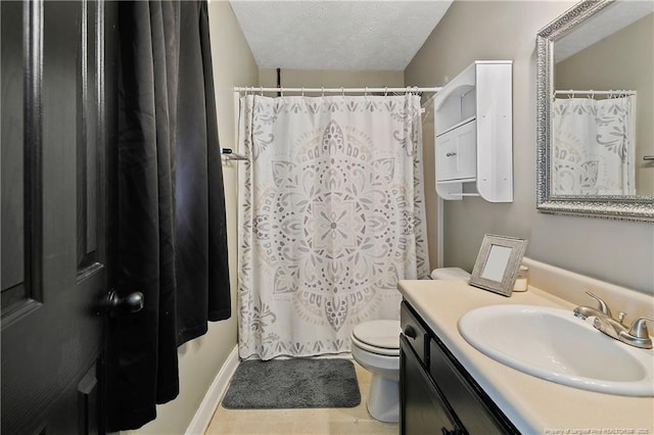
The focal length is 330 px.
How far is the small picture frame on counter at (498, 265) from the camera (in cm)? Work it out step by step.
Edge pixels: (507, 236), (489, 291)
Physical size ≈ 22.1 cm
Size in the image = √((507 − 489)² + (291 − 236)²) = 58 px
Distance = focal length × physical size ÷ size in the image = 330 × 22.1 ÷ 58 = 125.7 cm
